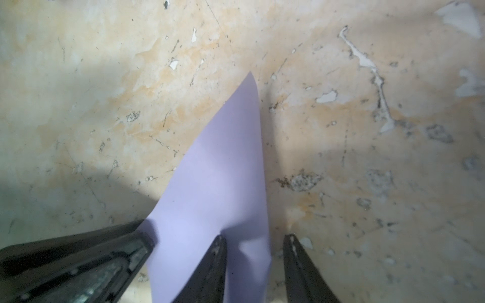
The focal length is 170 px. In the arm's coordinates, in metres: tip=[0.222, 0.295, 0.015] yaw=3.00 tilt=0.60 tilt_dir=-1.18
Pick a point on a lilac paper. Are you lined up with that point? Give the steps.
Lilac paper: pixel (213, 200)
Where the gripper would land, going straight down: (253, 240)
Offset right in the picture ≈ -0.026 m
Offset up in the picture ≈ 0.020 m
Picture right, in the arm's axes = (cos(yaw), sin(yaw)) = (cos(3.00), sin(3.00)) = (-0.990, 0.141)
Picture up, in the arm's axes = (-sin(yaw), cos(yaw)) = (-0.141, -0.990)
Move = offset right × picture right + offset up × picture up = -0.026 × (-0.990, 0.141) + 0.020 × (-0.141, -0.990) = (0.023, -0.023) m
New position = tip + move = (0.222, 0.295) + (0.023, -0.023) = (0.245, 0.272) m
Distance to move = √(0.023² + (-0.023)²) = 0.033 m
Lined up (within 0.02 m)? 0.033 ≥ 0.02, so no
